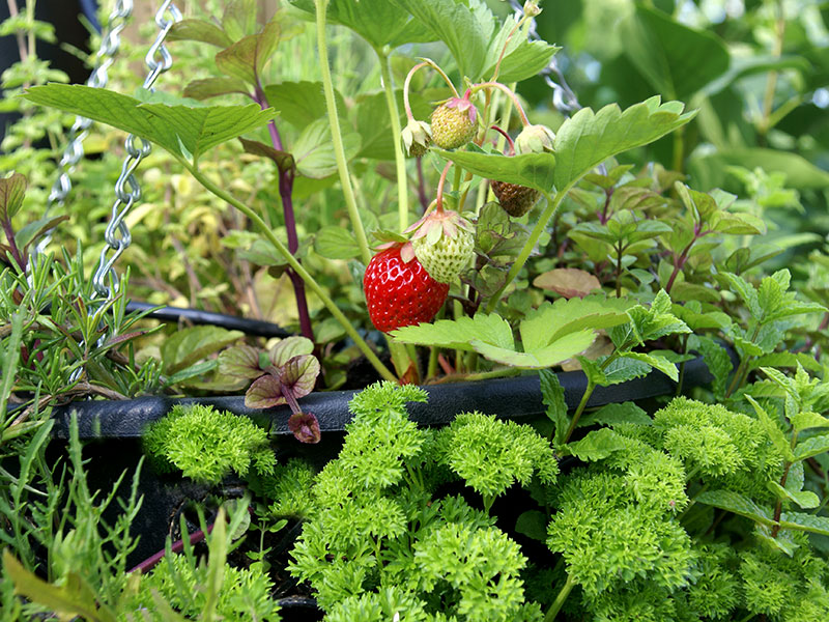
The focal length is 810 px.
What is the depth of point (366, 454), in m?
0.26
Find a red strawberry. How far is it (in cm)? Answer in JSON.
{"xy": [400, 290], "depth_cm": 29.7}
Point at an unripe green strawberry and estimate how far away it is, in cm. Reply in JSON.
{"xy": [444, 244], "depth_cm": 27.4}
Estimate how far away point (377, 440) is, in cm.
26.0
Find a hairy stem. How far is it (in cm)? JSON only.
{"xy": [294, 267], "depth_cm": 32.6}
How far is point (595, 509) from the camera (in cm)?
25.9
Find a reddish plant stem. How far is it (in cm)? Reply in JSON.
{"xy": [288, 222], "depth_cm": 38.4}
